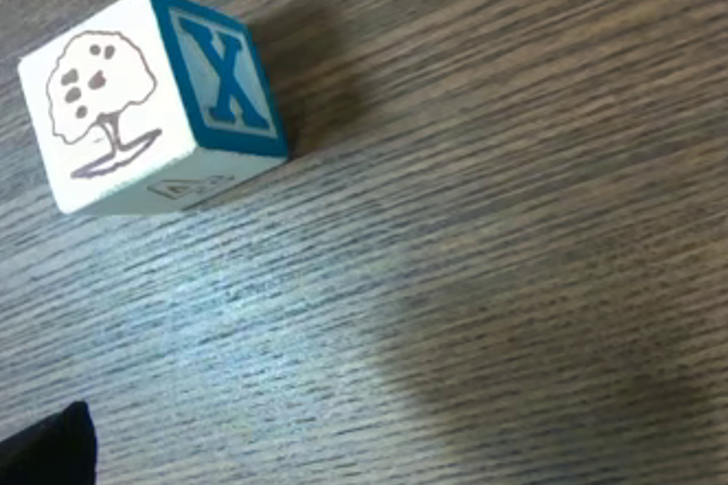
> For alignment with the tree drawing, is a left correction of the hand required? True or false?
true
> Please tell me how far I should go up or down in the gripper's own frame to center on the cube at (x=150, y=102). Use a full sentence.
The up/down move of the end effector in its own frame that lines it up with the cube at (x=150, y=102) is 1.4 in up.
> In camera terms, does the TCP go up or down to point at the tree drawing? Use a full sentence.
Judging by the wrist camera, the tool tip reaches alignment with the tree drawing by moving up.
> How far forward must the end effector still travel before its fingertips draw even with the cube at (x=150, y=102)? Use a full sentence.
The along-axis distance from the fingertips to the cube at (x=150, y=102) works out to 1.5 in.
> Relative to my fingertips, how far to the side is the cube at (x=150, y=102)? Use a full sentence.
Measured sideways from the fingers, the position of the cube at (x=150, y=102) is 1.9 in to the left.
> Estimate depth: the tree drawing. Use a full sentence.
The depth of the tree drawing is 4.7 in.
